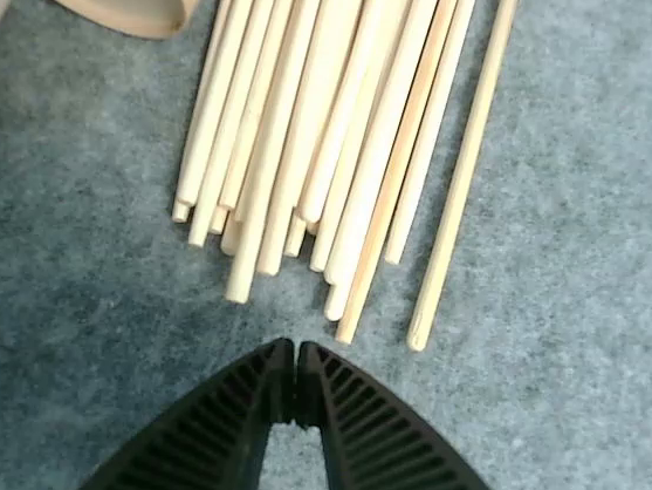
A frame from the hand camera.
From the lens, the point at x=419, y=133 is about 16 centimeters away.
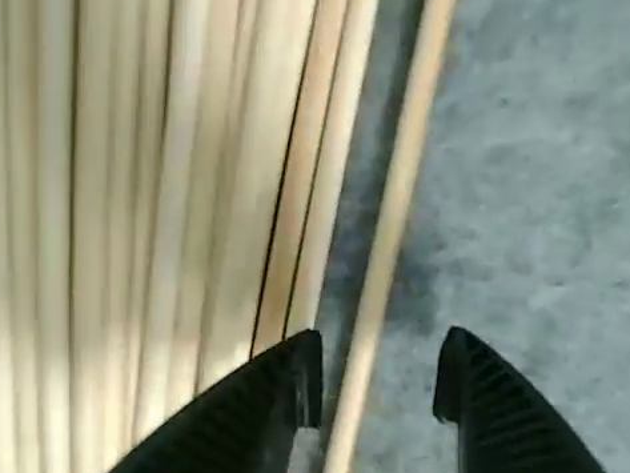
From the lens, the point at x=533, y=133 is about 12 centimeters away.
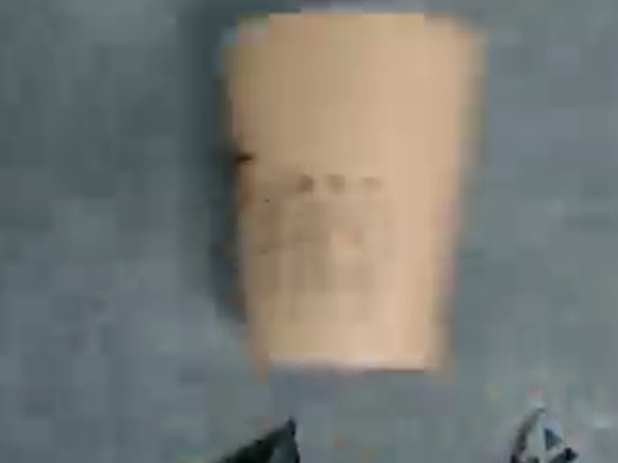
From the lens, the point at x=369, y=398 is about 26 centimeters away.
